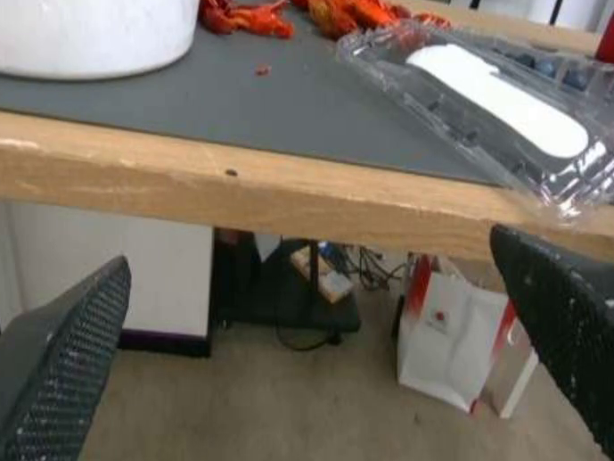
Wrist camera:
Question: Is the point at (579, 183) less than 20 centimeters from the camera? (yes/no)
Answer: No.

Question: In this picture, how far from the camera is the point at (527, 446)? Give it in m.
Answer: Approx. 1.176 meters.

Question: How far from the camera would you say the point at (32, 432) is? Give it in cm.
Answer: Approx. 7.1 centimeters.

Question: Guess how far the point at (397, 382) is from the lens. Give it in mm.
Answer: Approx. 1225 millimeters.

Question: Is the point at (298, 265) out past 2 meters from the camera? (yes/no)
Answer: No.

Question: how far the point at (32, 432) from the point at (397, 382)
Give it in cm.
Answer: Approx. 122.4 centimeters.

